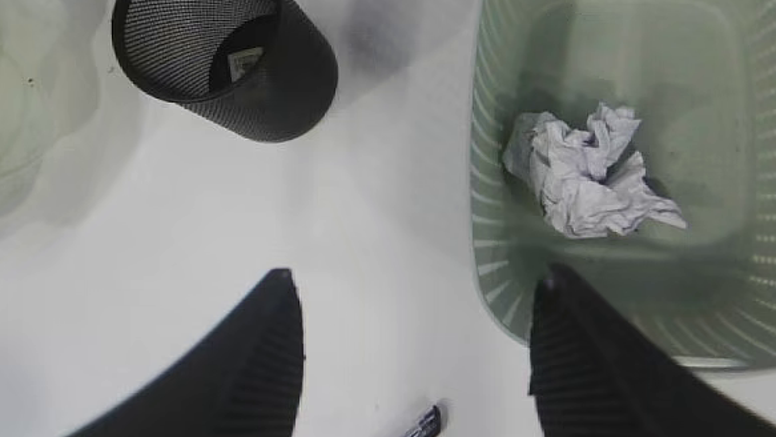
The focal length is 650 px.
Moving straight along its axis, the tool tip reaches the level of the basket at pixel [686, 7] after 259 millimetres.
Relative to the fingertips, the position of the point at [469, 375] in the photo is lower.
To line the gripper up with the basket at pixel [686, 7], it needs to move 157 millimetres to the right.
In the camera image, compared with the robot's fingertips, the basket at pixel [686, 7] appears higher.
